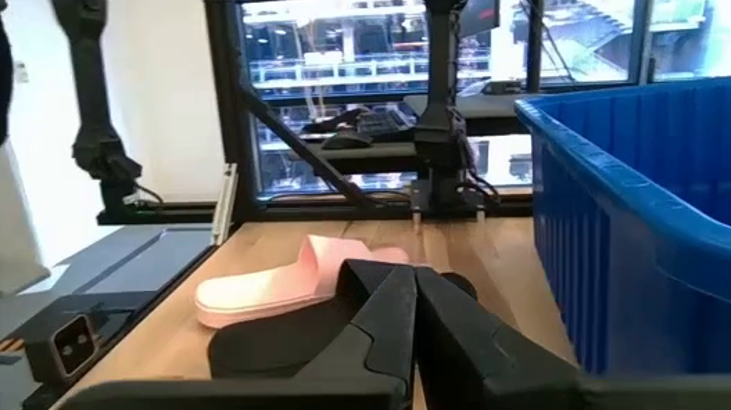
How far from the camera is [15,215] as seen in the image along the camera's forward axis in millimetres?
2636

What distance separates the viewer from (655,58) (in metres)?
3.429

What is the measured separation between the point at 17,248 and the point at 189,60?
157.4 centimetres

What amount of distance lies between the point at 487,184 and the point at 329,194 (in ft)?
0.970

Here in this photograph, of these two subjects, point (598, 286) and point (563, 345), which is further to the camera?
point (563, 345)

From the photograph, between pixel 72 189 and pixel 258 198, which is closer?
pixel 258 198

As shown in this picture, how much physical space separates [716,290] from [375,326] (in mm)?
120

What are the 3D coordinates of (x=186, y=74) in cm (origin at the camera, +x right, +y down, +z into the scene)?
(-122.8, -90.1, 311.2)

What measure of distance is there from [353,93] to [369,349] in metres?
3.462

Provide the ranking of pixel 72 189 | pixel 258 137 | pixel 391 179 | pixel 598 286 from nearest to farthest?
1. pixel 598 286
2. pixel 258 137
3. pixel 391 179
4. pixel 72 189

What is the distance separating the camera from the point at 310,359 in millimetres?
373

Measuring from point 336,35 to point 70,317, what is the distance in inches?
126.07

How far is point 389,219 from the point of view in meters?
0.801

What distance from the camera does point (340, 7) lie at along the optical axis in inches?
128.43

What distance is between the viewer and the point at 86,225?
3.001 m

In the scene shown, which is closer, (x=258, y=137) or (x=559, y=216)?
(x=559, y=216)

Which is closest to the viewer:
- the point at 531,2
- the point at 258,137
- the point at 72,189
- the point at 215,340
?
the point at 215,340

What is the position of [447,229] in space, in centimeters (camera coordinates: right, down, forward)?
(13.5, 4.0, 73.7)

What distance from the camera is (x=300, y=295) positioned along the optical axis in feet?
1.603

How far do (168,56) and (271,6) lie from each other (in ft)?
2.641

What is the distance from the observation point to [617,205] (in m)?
0.190

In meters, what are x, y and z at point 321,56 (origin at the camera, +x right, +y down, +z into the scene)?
(-0.327, -1.107, 3.355)

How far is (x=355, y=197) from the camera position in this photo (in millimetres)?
809
